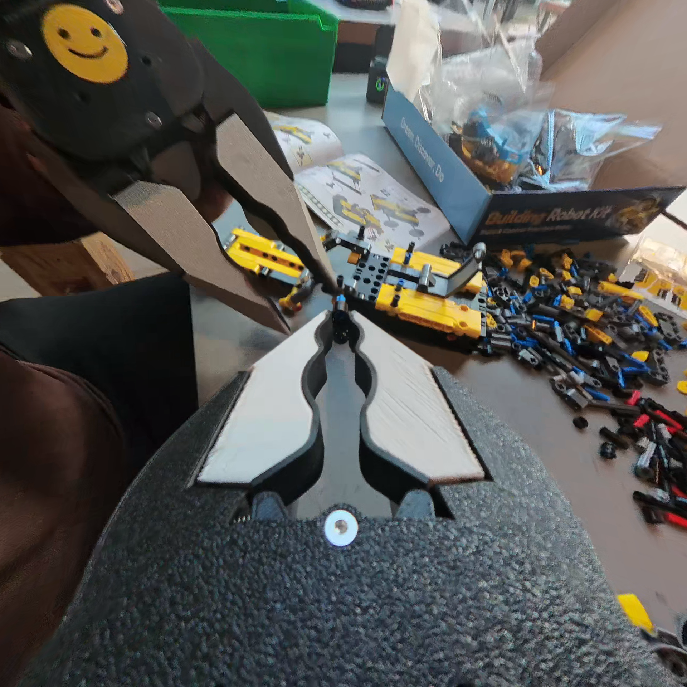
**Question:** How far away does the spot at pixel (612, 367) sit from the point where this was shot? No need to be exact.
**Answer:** I'd estimate 22 cm.

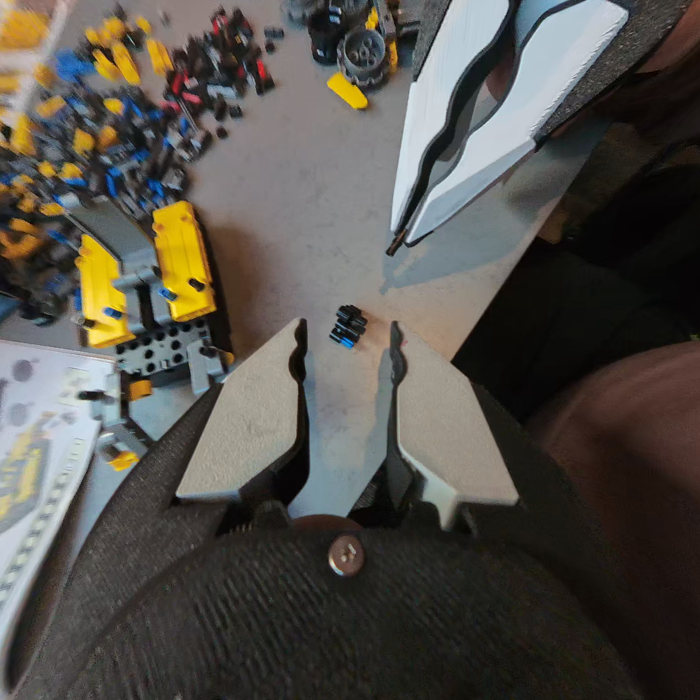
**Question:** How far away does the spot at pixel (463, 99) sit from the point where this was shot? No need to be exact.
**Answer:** I'd estimate 13 cm.

